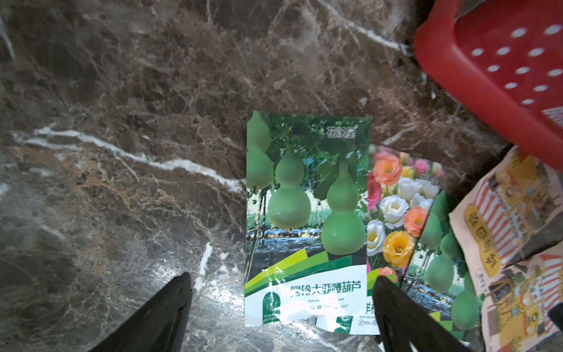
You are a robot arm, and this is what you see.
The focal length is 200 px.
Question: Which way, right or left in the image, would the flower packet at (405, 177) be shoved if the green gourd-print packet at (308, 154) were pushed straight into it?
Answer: right

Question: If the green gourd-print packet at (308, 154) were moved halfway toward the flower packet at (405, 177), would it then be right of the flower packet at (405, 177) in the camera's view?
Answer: no

